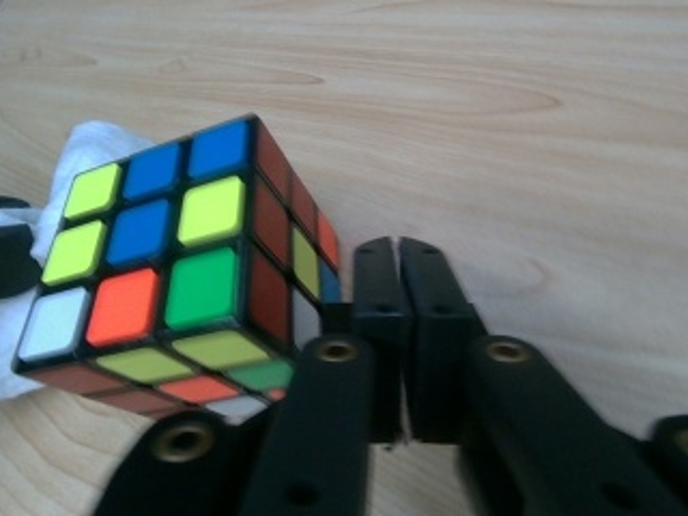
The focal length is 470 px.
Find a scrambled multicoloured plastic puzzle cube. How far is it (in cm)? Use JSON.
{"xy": [192, 274], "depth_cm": 7.7}
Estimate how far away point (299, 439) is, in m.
0.054
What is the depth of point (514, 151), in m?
0.150
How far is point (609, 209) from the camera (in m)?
0.130
